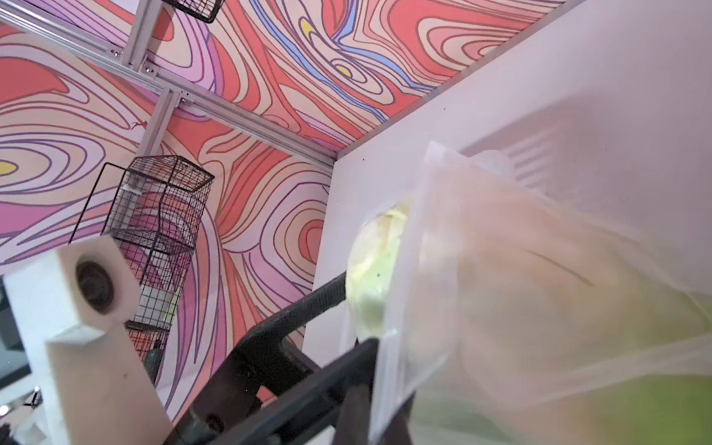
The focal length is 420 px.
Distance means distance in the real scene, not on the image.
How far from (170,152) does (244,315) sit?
335mm

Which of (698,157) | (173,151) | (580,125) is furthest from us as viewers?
(173,151)

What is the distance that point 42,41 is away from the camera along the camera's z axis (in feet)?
2.484

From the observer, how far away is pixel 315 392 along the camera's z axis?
0.345ft

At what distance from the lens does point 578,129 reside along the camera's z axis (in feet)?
1.508

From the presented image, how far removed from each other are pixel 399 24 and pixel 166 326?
0.555 meters

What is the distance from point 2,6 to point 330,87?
57.5 centimetres

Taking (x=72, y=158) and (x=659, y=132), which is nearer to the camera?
(x=659, y=132)

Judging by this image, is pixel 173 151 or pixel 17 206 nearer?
pixel 17 206

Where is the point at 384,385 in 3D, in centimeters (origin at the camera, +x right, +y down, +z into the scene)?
(0.6, 3.2, 9.4)

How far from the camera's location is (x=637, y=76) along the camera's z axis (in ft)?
1.355

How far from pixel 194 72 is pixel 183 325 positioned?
1.501 ft

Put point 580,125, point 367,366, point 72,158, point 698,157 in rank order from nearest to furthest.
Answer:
point 367,366
point 698,157
point 580,125
point 72,158

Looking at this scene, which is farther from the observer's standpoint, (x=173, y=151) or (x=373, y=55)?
(x=173, y=151)

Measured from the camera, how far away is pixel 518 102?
1.801 ft

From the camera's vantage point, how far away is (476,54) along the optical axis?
66.0cm

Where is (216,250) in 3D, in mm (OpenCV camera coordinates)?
(-272, 47, 862)

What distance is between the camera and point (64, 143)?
751mm

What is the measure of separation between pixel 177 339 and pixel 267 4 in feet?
1.855

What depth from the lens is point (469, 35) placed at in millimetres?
632

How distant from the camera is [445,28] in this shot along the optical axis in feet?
2.066

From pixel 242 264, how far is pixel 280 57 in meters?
0.391

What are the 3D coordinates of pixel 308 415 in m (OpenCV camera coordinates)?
(-0.011, 0.042, 0.109)
